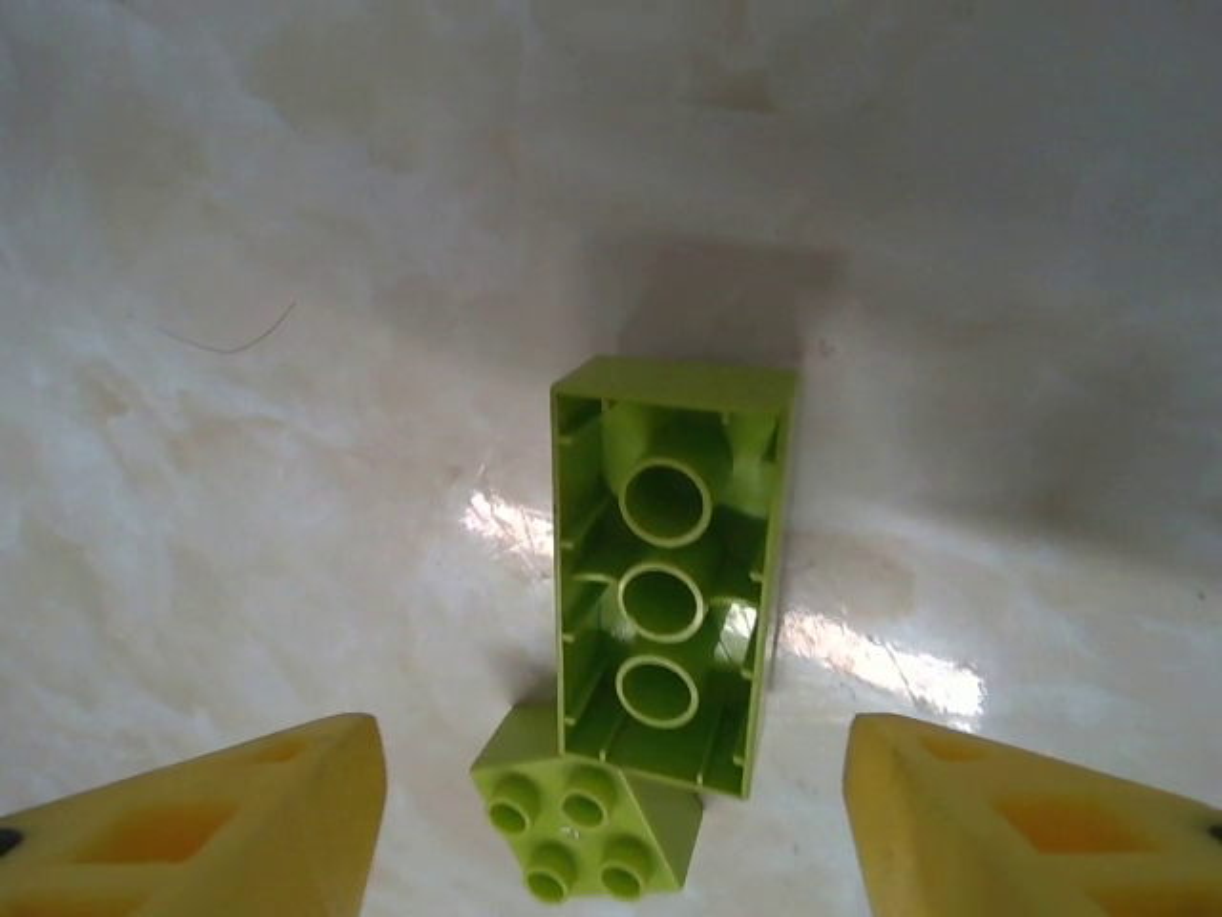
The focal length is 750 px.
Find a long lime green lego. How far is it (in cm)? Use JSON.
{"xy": [669, 447], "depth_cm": 10.3}
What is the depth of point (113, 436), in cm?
16.5
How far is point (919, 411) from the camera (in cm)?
10.9
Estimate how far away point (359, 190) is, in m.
0.124
